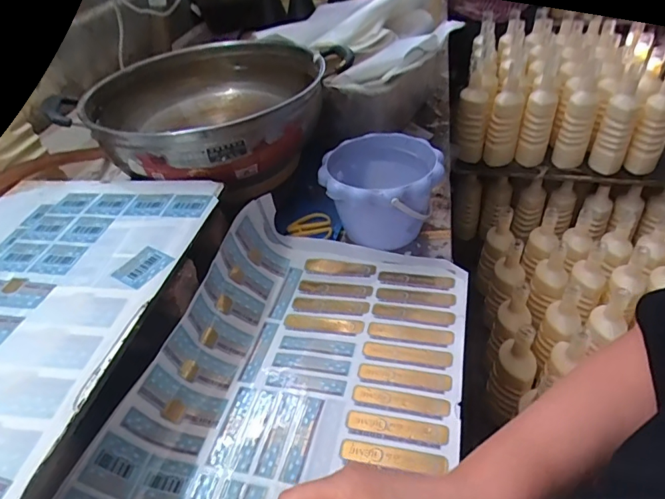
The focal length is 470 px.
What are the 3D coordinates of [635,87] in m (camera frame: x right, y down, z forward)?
(0.767, -0.410, 1.198)

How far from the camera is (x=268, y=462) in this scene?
430 mm

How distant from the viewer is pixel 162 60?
0.729 meters

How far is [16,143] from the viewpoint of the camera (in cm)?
64.6

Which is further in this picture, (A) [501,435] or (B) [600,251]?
(B) [600,251]

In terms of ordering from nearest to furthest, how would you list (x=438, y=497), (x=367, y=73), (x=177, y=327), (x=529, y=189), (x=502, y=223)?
(x=438, y=497) → (x=177, y=327) → (x=367, y=73) → (x=502, y=223) → (x=529, y=189)

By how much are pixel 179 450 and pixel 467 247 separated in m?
1.168

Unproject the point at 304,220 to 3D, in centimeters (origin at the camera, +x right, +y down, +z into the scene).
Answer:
(-4.1, -4.2, 67.7)

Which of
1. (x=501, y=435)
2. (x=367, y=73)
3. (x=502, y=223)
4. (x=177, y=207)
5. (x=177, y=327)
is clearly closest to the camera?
(x=501, y=435)

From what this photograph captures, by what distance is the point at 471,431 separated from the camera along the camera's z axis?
1.086 meters

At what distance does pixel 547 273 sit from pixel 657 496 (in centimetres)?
94.8

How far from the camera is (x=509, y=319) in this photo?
0.993m

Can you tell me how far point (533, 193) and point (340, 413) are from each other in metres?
1.091

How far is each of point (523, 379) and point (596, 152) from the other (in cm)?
66.0

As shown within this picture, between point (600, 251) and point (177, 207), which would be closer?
point (177, 207)

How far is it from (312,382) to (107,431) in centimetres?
19.4

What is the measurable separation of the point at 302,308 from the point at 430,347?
160 millimetres

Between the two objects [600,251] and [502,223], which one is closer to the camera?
[600,251]

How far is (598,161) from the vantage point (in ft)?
3.975

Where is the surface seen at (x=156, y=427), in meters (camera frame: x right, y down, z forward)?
(-0.168, 0.171, 0.452)

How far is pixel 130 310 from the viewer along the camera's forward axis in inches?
16.31

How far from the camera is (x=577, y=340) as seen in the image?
0.875 meters

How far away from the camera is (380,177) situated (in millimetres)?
705
